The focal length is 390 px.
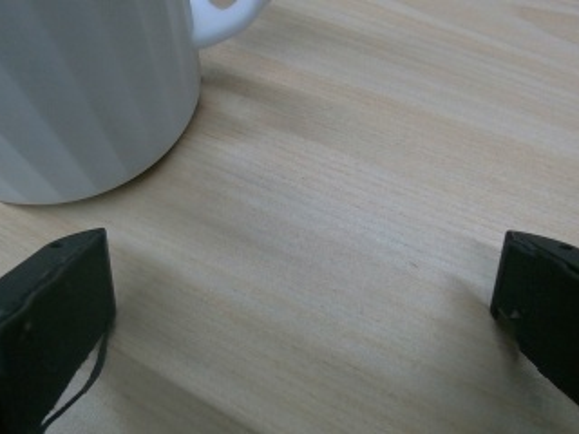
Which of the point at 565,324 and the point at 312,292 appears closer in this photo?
the point at 565,324

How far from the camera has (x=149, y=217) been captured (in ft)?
0.343

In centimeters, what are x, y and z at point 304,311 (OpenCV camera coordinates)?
(0.4, 2.3, 9.5)

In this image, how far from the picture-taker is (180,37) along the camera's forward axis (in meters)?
0.090

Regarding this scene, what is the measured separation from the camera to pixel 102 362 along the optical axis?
86 millimetres

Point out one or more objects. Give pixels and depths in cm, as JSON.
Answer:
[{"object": "mug", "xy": [47, 89], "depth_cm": 6.8}]

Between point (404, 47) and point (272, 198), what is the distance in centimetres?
7.7

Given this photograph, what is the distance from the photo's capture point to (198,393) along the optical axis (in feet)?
0.280

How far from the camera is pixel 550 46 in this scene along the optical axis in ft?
0.471

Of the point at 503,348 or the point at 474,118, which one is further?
the point at 474,118

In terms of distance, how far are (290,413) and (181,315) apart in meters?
0.033

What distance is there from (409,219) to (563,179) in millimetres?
48

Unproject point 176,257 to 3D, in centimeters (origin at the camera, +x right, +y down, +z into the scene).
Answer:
(-2.9, 1.0, 10.0)

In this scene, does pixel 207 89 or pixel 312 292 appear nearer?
pixel 312 292

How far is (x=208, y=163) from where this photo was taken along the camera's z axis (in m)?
0.114

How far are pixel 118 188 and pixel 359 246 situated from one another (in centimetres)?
6.8

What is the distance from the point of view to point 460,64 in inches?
5.40

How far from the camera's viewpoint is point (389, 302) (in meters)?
0.097
